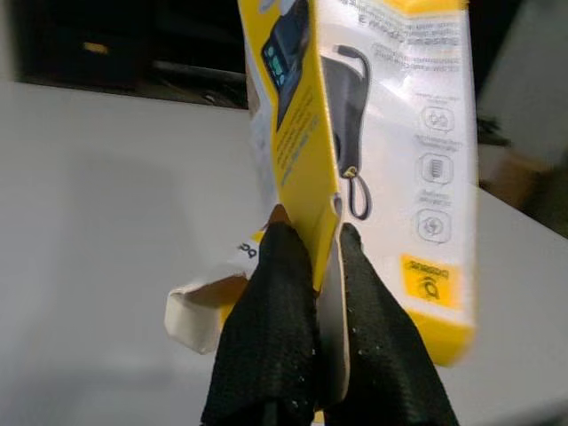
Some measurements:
Q: The surface at (43,18) is how far from the surface at (15,240)?
A) 0.916 meters
B) 1.869 meters
A: A) 0.916 meters
Q: If I drew a straight line from the surface at (8,376) to the surface at (295,106), how long would it be?
A) 0.107 meters
B) 0.205 meters
A: B) 0.205 meters
Q: Depth comparison between the surface at (367,40) and the surface at (15,240): which is farther?
A) the surface at (367,40)
B) the surface at (15,240)
A: B) the surface at (15,240)
Q: Measure how much further back the surface at (8,376) is relative to the surface at (295,106).
A) 0.149 meters
B) 0.080 meters
A: B) 0.080 meters
Q: Of the surface at (370,167) and the surface at (43,18), which has the smaller depth?
A) the surface at (370,167)
B) the surface at (43,18)
A: A) the surface at (370,167)
Q: Estimate the distance between the camera and the surface at (30,359).
A) 0.119 meters
B) 0.196 meters
A: B) 0.196 meters
